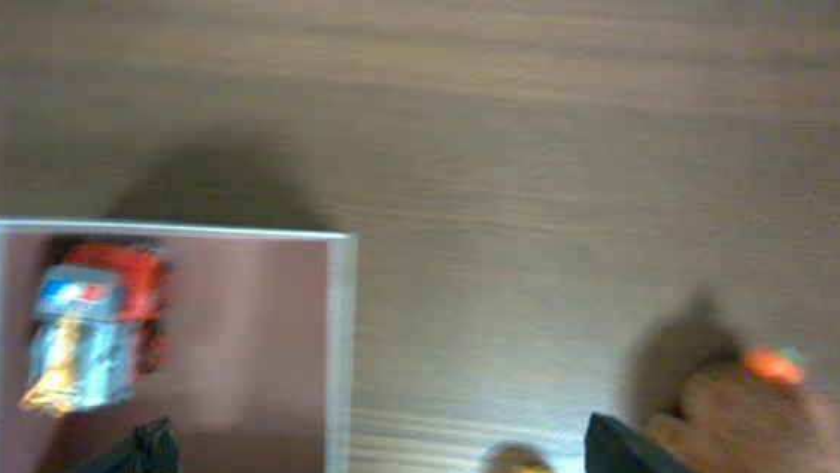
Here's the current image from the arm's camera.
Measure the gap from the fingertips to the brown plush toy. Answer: 32.6 cm
